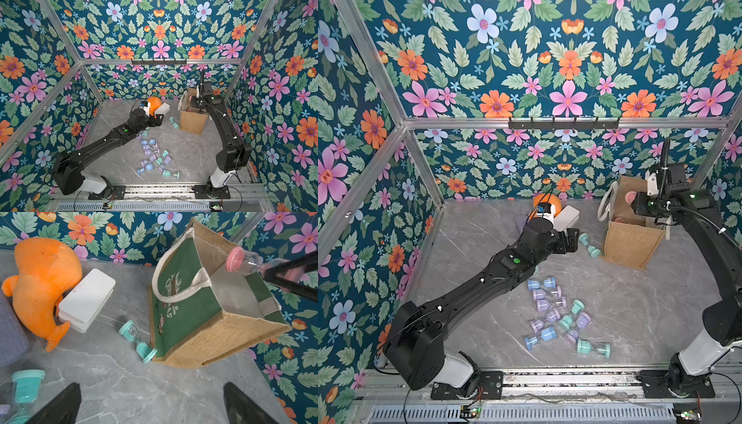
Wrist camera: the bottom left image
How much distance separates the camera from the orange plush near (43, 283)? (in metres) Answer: Roughly 0.284 m.
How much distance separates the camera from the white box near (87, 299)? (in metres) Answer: Roughly 0.324 m.
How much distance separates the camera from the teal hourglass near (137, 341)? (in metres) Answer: Roughly 0.366 m.
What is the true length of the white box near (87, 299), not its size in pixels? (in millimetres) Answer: Roughly 138 mm.
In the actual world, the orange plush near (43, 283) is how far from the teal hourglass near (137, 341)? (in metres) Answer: Roughly 0.229 m.
